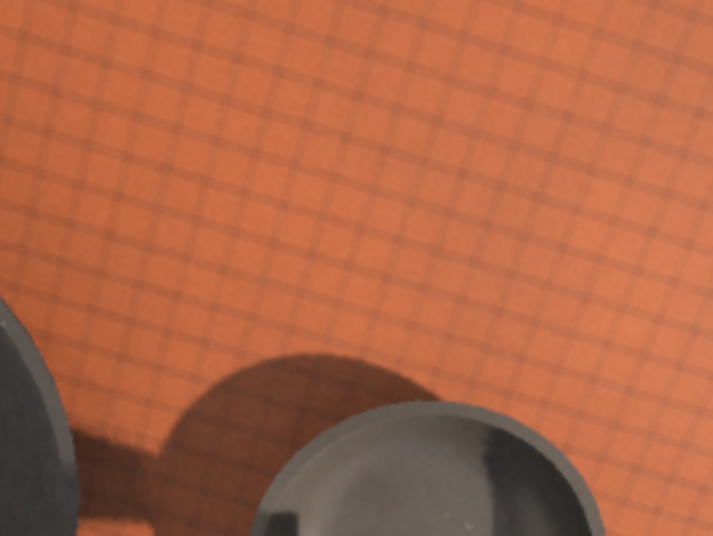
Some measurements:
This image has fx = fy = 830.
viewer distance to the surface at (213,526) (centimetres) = 19.7
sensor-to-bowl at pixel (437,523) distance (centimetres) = 19.3
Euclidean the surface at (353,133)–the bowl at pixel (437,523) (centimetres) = 9.2
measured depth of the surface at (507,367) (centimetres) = 19.2
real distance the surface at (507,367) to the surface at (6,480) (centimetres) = 11.9
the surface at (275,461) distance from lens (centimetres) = 19.4
